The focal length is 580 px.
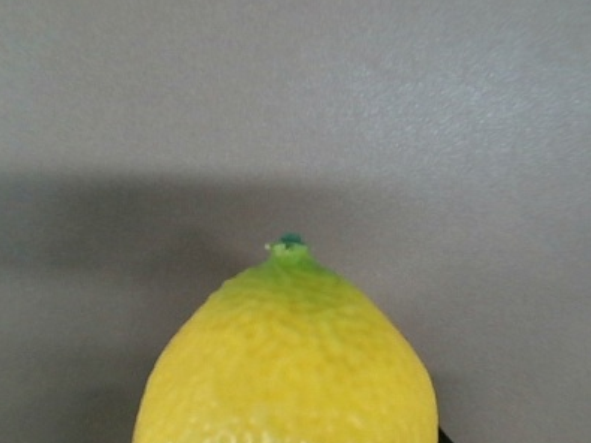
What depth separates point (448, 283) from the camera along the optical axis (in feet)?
0.590

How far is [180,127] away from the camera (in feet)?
0.587

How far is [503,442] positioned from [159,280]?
123 mm

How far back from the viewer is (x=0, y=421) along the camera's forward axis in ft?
0.629

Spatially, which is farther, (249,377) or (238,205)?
(238,205)

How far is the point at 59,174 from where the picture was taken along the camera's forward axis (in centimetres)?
18.2

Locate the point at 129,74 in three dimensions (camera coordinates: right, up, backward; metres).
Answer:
(-0.049, 0.044, -0.178)

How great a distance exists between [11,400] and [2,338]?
0.066ft

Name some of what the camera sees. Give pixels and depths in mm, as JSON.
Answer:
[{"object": "pebbled yellow lemon", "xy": [280, 424], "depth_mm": 91}]

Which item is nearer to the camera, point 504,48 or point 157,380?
point 157,380

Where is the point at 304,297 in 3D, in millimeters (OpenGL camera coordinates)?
(2, -14, -108)

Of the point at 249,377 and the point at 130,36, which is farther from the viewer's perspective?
the point at 130,36

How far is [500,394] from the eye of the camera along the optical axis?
7.21 inches

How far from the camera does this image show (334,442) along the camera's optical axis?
0.091 meters

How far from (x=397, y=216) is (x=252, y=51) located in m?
0.067

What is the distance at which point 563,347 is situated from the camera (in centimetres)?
18.0

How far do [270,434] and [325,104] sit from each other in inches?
4.35

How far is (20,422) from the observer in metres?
0.191
